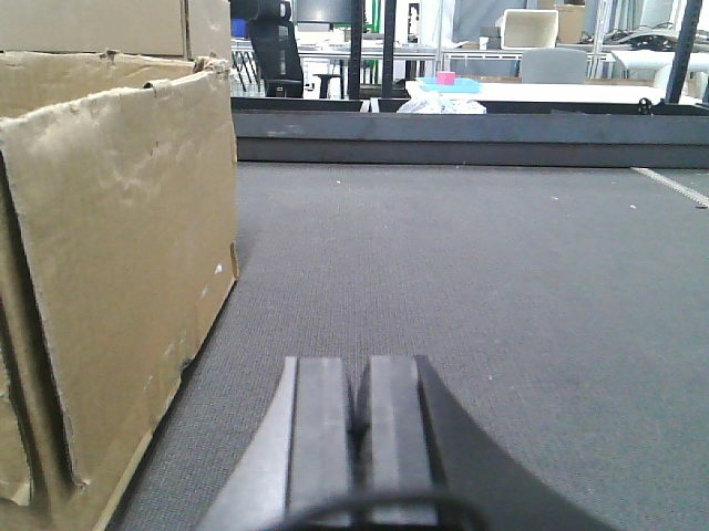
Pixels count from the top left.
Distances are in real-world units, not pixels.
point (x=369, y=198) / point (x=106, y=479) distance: 0.533 meters
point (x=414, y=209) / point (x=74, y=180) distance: 0.521 meters
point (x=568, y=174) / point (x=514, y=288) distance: 0.433 meters
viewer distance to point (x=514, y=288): 0.501 meters
